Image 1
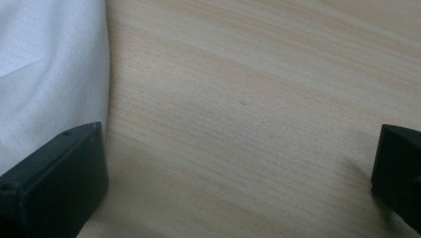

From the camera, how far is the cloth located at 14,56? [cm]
I'd say 13.3cm.

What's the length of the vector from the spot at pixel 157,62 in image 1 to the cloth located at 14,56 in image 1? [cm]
I'd say 6.9cm.

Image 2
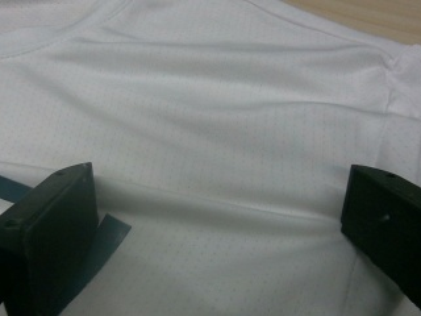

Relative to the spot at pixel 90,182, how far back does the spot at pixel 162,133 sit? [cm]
I'd say 4.5cm.

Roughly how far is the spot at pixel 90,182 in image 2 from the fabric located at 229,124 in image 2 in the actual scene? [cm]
Looks like 6.8cm.

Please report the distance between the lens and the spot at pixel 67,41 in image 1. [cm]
Around 12.9cm.

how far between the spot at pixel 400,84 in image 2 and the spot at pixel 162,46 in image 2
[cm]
Best guess: 11.6cm.

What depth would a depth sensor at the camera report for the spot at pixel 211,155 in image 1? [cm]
It's 11.2cm away.

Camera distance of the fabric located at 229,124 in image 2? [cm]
I'd say 13.2cm.

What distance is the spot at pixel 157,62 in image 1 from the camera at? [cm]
13.1cm.

